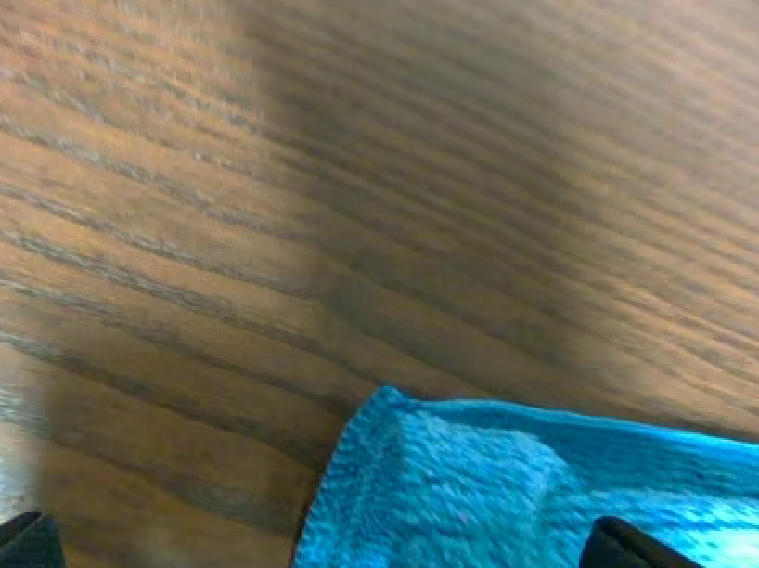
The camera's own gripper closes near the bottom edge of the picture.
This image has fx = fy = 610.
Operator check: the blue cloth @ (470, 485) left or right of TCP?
right
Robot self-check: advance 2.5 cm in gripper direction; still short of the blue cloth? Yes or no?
yes
